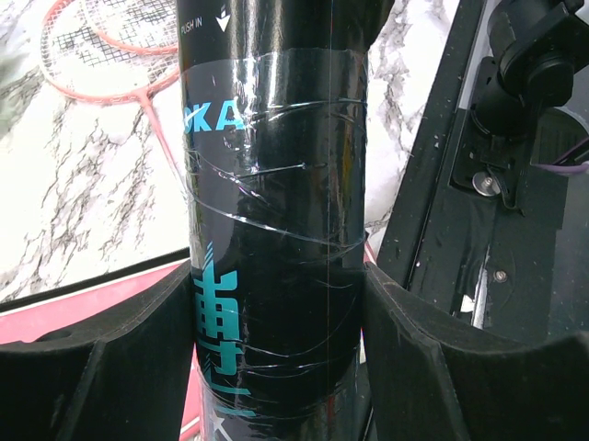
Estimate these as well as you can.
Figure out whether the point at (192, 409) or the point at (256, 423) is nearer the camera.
Measured from the camera, the closer of the point at (256, 423) and the point at (192, 409) is the point at (256, 423).
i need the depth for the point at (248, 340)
Measured from the camera, the point at (248, 340) is 10.9 centimeters away.
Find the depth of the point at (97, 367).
Looking through the camera, the point at (97, 367) is about 6.8 centimeters away.
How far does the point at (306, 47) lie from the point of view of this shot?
In this image, the depth of the point at (306, 47) is roughly 9.5 centimeters.
